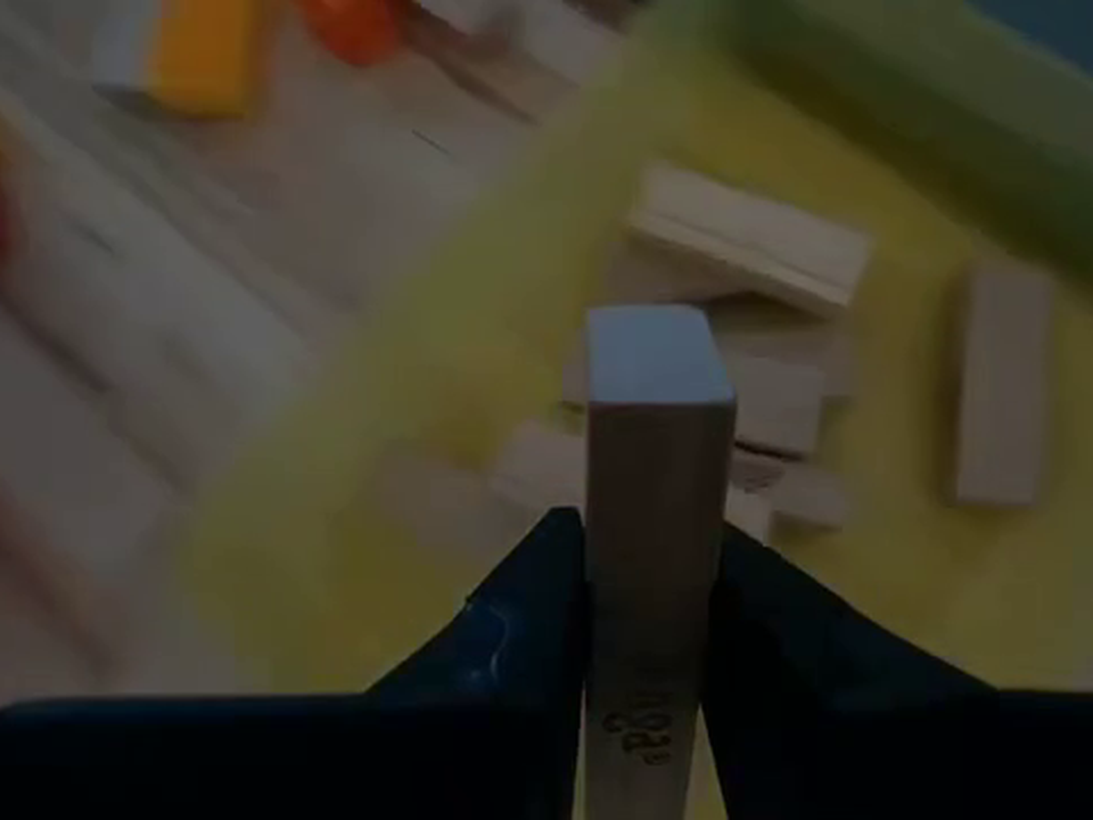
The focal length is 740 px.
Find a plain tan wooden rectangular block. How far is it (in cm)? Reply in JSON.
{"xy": [1009, 288], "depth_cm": 23.0}
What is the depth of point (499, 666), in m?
0.063
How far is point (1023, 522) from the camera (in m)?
0.229
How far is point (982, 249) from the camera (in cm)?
24.8
